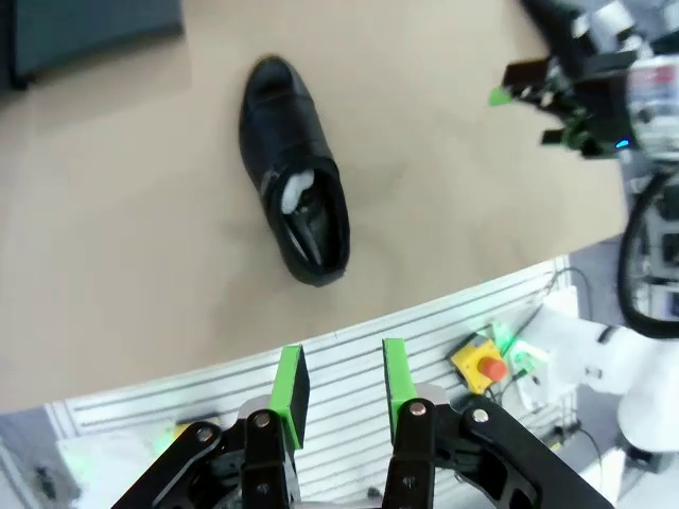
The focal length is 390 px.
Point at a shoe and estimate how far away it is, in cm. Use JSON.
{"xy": [292, 211], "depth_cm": 38.6}
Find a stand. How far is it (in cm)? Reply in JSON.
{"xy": [97, 31], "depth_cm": 31.3}
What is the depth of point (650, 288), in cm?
186.2
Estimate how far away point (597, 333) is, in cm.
53.4
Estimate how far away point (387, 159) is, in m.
0.48
